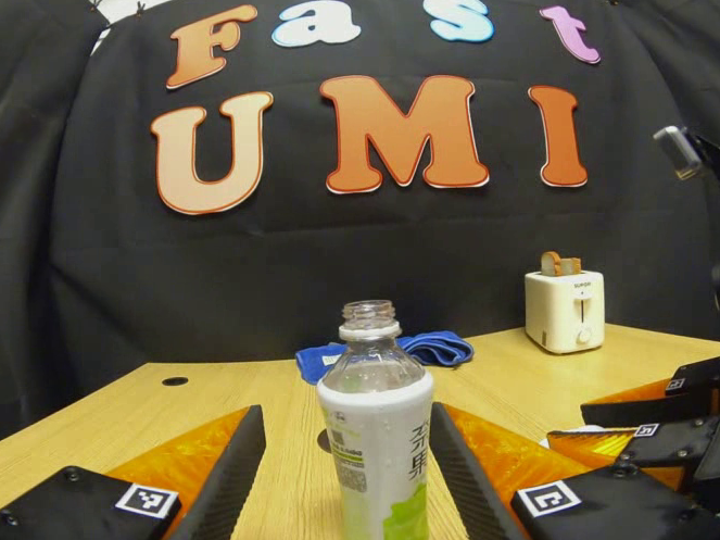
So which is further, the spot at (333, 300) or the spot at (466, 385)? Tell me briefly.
Farther: the spot at (333, 300)
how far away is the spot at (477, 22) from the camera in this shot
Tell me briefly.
65.4 centimeters.
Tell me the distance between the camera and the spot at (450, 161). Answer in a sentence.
The camera is 67.2 centimeters from the spot at (450, 161).
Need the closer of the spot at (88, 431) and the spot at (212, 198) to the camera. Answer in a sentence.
The closer one is the spot at (88, 431).
